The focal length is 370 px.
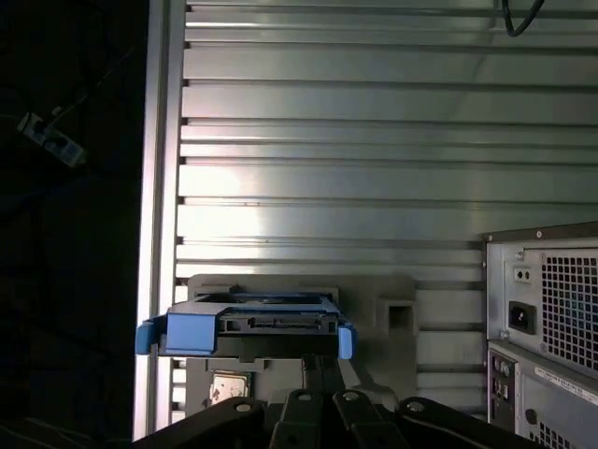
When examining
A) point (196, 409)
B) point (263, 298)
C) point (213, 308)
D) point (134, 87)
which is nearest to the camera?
point (213, 308)

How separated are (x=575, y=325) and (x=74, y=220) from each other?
131.8cm

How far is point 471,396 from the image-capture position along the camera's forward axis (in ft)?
1.162

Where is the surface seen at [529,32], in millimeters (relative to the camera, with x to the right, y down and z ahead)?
(237, -203, 376)

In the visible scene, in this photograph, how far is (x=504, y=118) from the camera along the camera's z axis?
37.1cm

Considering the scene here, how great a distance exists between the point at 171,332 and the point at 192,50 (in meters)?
0.299

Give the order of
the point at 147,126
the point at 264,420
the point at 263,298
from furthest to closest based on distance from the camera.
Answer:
the point at 147,126 > the point at 263,298 > the point at 264,420

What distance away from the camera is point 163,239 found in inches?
14.30

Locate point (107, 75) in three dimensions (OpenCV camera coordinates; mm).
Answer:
(-641, -517, 1227)

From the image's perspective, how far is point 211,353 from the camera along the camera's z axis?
0.652 ft

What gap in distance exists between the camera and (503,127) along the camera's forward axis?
370 millimetres

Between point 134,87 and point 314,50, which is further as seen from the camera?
point 134,87

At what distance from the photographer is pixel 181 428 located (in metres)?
0.092

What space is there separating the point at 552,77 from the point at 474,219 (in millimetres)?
169

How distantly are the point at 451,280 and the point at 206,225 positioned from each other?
0.811ft

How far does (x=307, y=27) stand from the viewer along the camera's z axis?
37.7cm

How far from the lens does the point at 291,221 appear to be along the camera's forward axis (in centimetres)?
36.4

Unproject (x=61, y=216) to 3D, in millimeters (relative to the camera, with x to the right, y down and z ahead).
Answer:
(-774, -42, 1190)

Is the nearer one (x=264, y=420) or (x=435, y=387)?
(x=264, y=420)

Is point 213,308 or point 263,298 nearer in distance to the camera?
point 213,308

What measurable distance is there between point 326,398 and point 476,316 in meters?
0.292

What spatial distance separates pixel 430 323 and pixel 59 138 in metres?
1.305

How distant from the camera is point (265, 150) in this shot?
0.369 m
